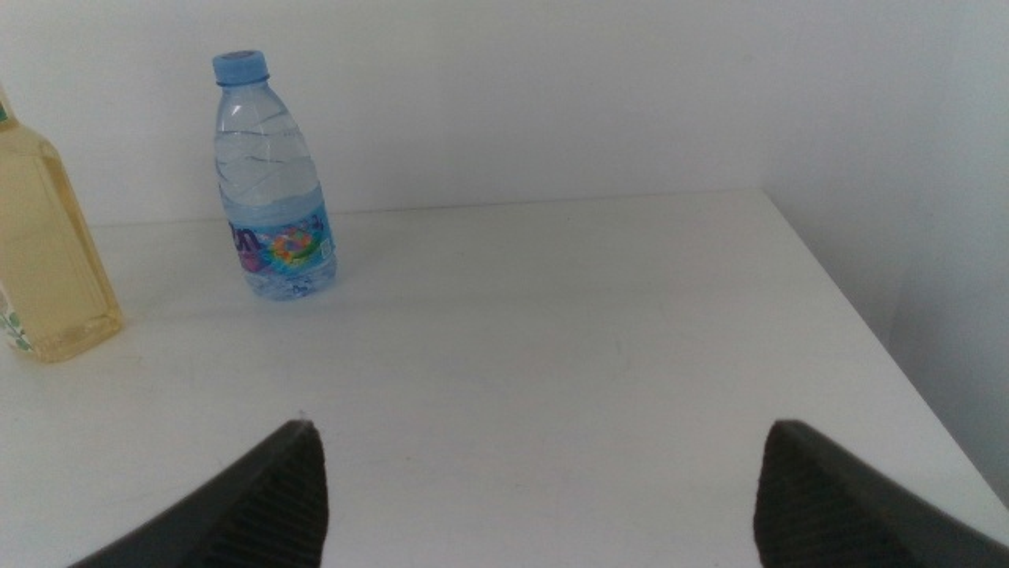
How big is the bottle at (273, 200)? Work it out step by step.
True span ≈ 16.8 cm
Endpoints: (232, 52), (299, 295)
Span in the image = √((299 − 232)² + (295 − 52)²) = 252 px
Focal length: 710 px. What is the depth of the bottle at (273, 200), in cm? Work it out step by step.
Depth = focal length × true span / span in the image = 710 × 16.8 / 252 = 47.3 cm
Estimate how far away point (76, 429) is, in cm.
40.5
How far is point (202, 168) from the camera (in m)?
0.629
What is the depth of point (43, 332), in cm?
45.5
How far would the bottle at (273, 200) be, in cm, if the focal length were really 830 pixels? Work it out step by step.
Depth = focal length × true span / span in the image = 830 × 16.8 / 252 = 55.3 cm
